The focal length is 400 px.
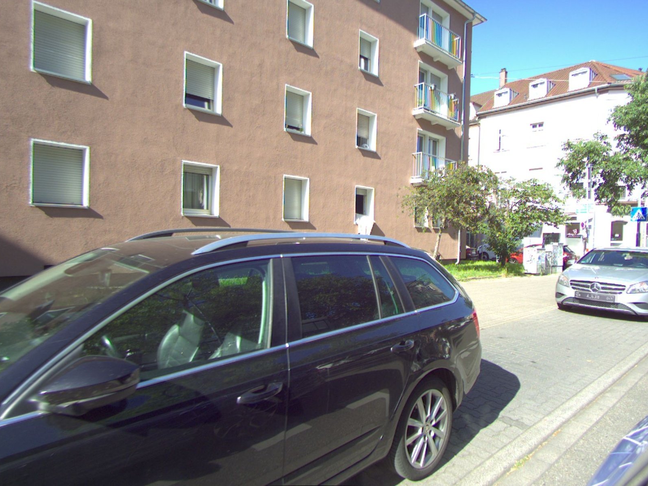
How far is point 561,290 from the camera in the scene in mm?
8787

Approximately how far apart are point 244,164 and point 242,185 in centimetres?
60

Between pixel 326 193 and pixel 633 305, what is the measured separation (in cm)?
886

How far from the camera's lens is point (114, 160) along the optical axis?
9342 millimetres

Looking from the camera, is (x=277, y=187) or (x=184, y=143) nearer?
(x=184, y=143)

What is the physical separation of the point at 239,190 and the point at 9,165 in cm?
537

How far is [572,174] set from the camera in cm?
1350

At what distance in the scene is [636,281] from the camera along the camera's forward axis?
782 centimetres

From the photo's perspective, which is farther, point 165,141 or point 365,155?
point 365,155

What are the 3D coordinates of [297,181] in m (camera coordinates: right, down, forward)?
(-0.91, -1.99, 13.45)

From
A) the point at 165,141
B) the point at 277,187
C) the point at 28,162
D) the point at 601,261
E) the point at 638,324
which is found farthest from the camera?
the point at 277,187

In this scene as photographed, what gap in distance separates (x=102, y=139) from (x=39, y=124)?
3.99ft

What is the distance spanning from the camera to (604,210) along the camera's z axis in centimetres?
2875

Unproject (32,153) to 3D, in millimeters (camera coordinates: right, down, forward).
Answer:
(-6137, -1816, 8283)

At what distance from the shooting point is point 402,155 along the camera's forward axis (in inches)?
658

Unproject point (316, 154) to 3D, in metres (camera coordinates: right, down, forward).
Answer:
(-0.28, -2.88, 13.55)

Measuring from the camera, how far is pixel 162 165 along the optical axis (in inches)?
397

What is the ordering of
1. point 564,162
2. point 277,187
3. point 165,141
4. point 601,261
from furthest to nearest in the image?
point 564,162, point 277,187, point 165,141, point 601,261

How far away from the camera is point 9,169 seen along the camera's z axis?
8018mm

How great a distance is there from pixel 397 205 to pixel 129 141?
10.4m

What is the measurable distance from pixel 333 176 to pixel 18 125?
8.99 metres

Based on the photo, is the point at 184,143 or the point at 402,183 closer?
the point at 184,143

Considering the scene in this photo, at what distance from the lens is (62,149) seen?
29.2 ft
